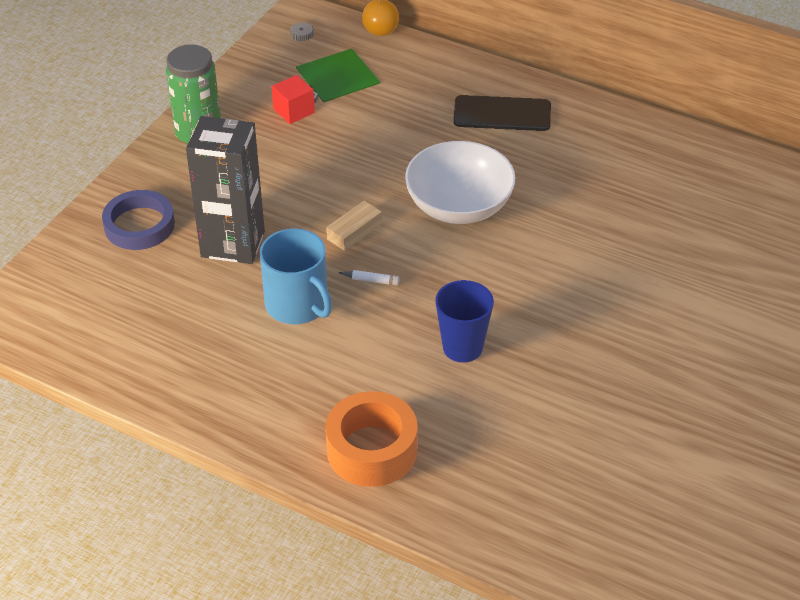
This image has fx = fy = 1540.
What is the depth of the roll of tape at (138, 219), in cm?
216.9
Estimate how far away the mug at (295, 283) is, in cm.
207.5
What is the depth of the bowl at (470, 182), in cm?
222.4
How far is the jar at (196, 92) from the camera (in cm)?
221.4
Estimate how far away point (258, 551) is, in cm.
262.8
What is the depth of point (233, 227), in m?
2.11
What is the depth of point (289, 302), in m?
2.04
